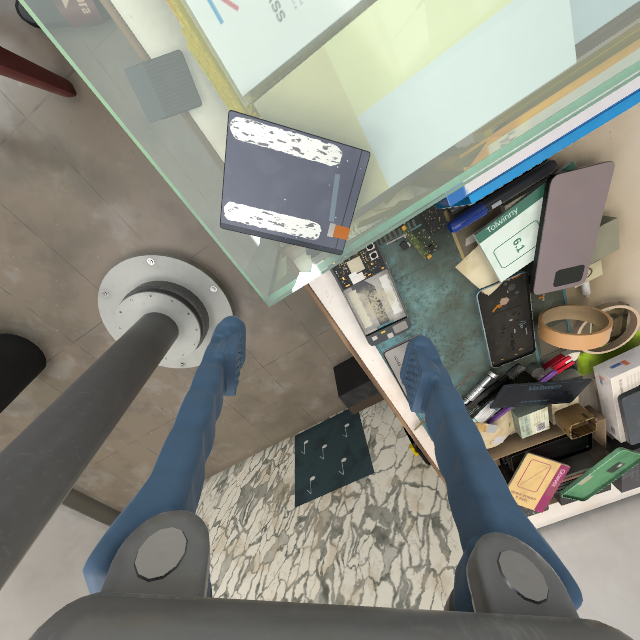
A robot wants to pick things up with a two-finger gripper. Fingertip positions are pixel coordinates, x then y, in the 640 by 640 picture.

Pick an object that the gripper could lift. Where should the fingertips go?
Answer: [[551, 350], [609, 309]]

